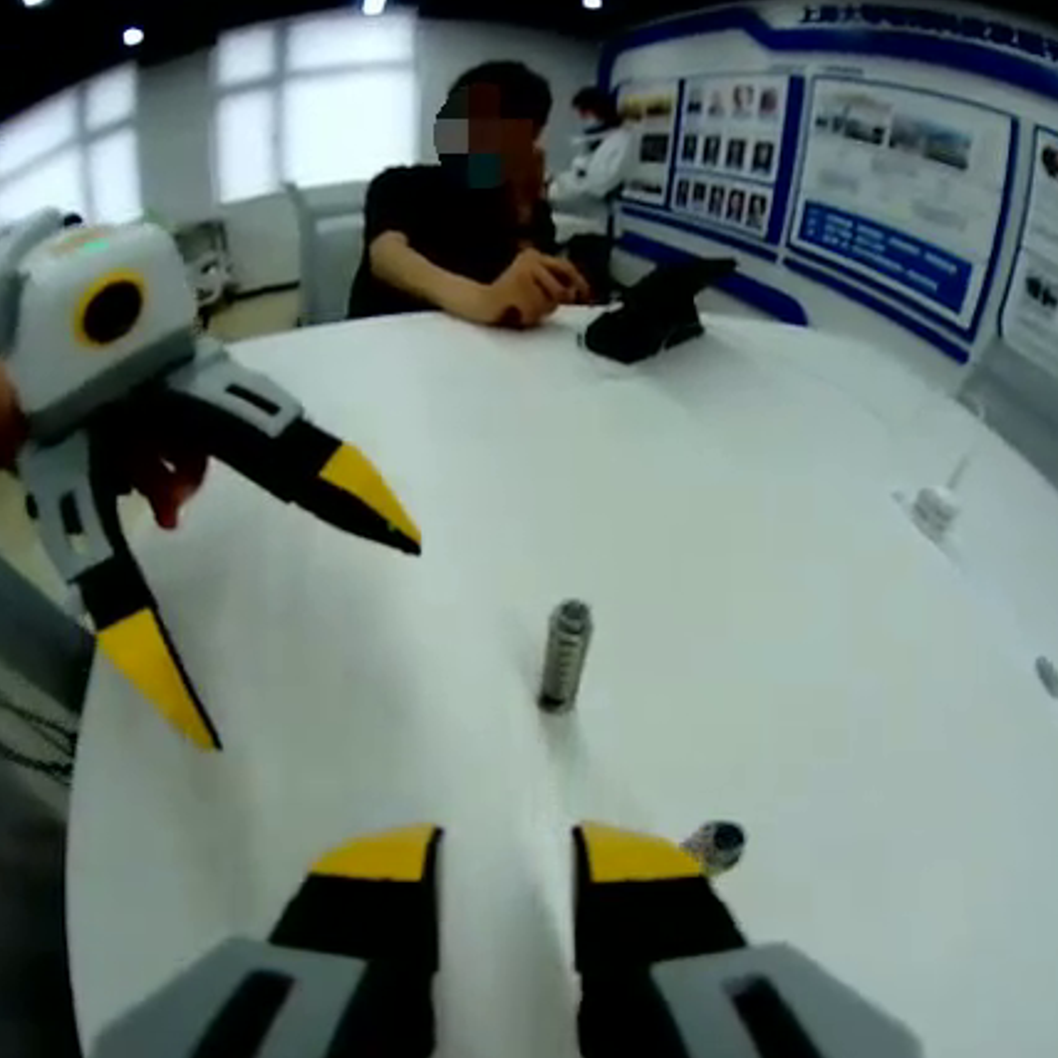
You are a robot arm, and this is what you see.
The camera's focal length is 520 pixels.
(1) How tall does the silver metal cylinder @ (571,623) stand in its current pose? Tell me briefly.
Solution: I'd say 56 mm.
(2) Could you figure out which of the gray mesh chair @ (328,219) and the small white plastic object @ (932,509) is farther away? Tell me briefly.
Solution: The gray mesh chair lies farther out.
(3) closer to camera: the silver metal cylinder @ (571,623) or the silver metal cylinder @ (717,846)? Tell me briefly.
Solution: It's the silver metal cylinder @ (717,846).
